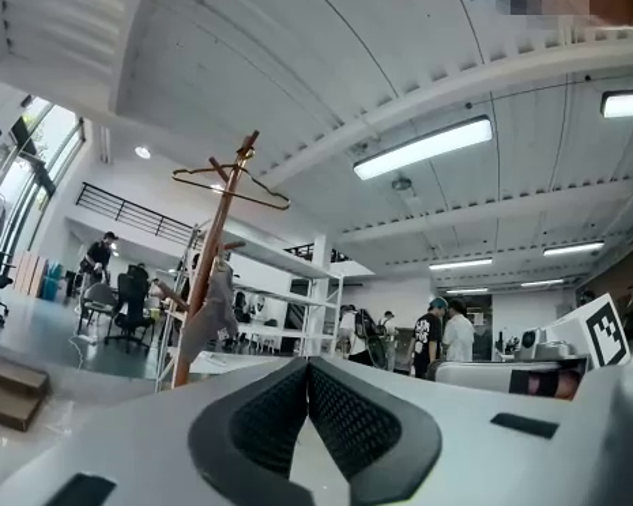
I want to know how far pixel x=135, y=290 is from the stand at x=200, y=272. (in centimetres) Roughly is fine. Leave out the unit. 273
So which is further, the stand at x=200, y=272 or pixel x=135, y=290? pixel x=135, y=290
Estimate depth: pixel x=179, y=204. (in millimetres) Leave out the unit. 6550
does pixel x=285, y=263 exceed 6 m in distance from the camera No.
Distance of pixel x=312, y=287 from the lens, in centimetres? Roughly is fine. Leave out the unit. 341
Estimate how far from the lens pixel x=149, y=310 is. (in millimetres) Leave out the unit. 2344
